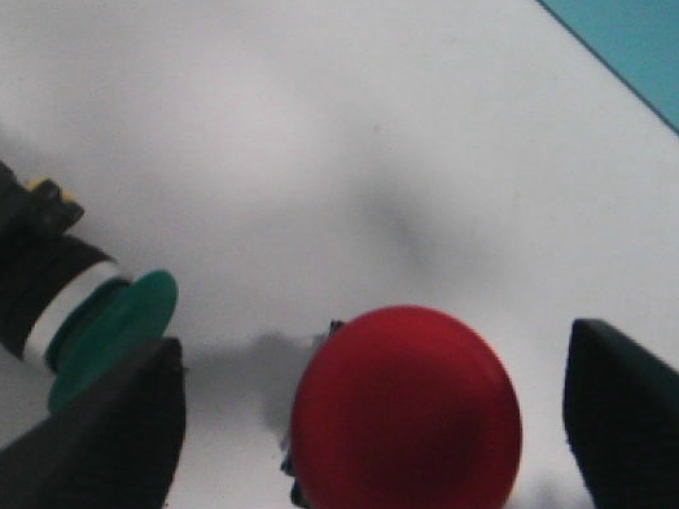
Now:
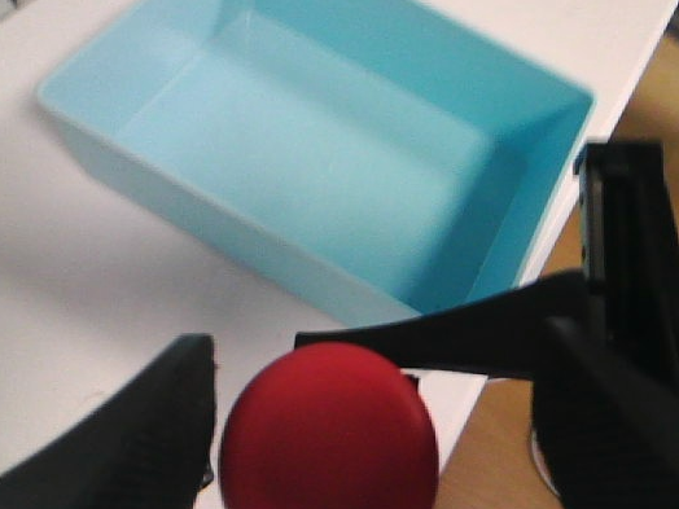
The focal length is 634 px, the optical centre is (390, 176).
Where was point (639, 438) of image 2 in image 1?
on the gripper
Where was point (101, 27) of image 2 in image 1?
out of view
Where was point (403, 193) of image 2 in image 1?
out of view
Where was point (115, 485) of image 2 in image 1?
on the gripper
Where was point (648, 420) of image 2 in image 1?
on the gripper
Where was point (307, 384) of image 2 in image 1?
moved
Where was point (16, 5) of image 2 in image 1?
out of view
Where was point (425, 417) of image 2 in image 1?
on the gripper
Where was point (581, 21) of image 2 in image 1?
out of view
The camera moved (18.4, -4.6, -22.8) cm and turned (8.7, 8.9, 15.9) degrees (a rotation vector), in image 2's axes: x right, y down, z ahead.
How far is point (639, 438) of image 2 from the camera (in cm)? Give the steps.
Same point in image 1: it moves with the camera, so can't triangulate
Depth by eye ≈ 8.1 cm
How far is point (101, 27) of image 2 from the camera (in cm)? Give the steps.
Same point in image 1: out of view, so can't triangulate
Depth by eye ≈ 52.0 cm
